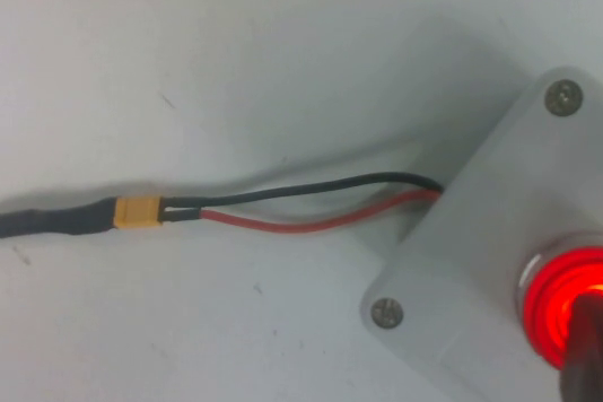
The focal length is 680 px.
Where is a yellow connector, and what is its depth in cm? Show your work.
Pixel: (137, 212)
Edges: (115, 212), (158, 212)
Size in pixels = 158 - 115 = 43 px
True size ≈ 1.5 cm
Distance = focal length * true size / size in pixels = 680 * 1.5 / 43 = 23.7 cm
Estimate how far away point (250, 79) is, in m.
0.23
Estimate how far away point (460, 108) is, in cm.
21.5
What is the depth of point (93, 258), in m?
0.24
